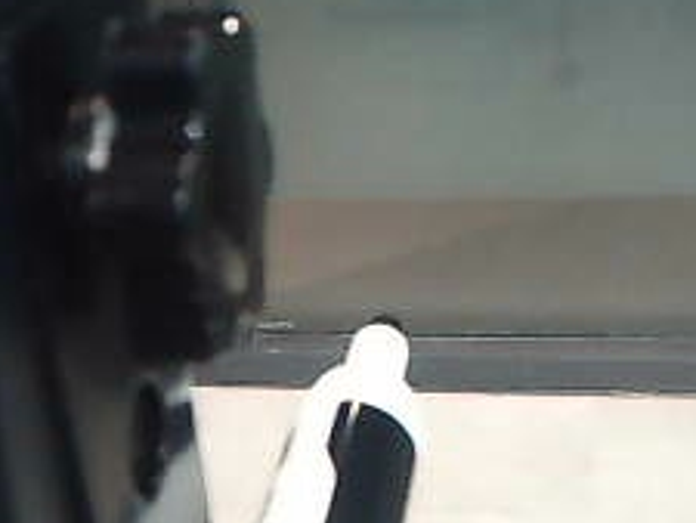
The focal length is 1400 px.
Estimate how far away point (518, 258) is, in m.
1.946
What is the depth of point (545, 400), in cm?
199.7
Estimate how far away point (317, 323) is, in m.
2.029
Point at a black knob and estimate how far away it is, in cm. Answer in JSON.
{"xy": [171, 143], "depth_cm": 8.5}
